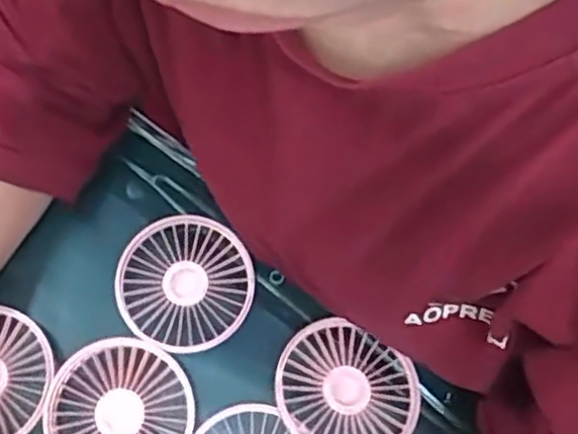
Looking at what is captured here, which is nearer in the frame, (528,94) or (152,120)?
(528,94)

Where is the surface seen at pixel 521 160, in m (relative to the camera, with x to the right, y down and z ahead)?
(0.071, -0.017, 0.217)

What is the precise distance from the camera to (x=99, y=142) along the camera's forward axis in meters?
0.457

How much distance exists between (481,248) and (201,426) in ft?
0.787

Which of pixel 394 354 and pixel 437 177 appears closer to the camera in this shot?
pixel 437 177

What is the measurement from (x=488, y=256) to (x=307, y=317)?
0.209 meters

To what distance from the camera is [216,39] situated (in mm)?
290

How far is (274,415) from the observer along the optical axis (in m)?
0.427

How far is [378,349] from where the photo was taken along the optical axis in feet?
1.469

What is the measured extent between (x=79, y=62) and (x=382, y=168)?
0.736 ft

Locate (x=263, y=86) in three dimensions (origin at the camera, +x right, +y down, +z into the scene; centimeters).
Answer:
(-1.1, -5.4, 28.7)

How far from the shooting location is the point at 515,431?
336mm

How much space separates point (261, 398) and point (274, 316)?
53 mm

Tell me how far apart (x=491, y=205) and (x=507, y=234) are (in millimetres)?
11

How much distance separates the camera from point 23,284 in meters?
0.444

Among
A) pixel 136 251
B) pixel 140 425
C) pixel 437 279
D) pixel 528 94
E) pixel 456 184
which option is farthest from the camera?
pixel 136 251

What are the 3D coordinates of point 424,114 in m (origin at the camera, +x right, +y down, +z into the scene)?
(0.045, -0.034, 0.237)

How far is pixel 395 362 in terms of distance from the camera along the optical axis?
0.444 metres

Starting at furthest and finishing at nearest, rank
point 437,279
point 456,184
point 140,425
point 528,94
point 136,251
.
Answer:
point 136,251
point 140,425
point 437,279
point 456,184
point 528,94

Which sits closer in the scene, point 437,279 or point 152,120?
point 437,279

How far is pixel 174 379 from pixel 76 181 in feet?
0.472

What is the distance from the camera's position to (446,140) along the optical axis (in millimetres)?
235

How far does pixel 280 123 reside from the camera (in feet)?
0.950
